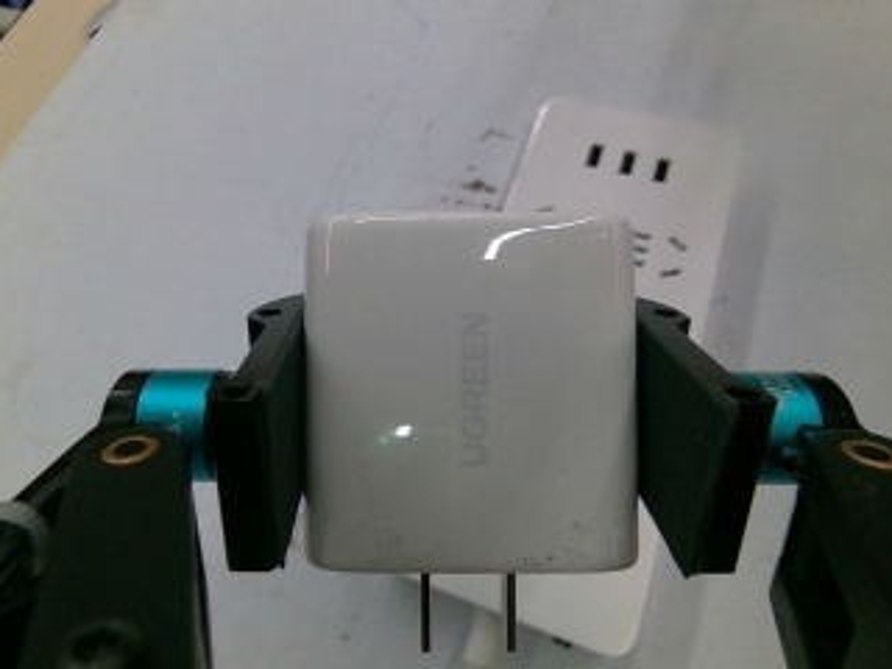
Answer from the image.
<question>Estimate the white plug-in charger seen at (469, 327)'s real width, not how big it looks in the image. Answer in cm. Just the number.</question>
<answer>4.3</answer>
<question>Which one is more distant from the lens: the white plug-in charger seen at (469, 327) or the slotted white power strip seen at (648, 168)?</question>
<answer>slotted white power strip</answer>
